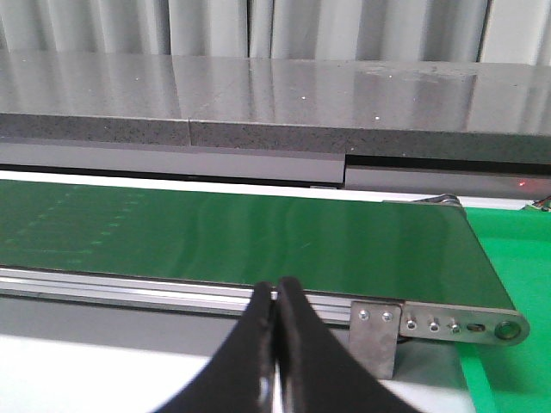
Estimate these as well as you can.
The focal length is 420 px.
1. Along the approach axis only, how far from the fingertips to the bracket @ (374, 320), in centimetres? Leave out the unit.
15.2
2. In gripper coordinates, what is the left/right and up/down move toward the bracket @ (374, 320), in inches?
2.6 right, then 4.5 down
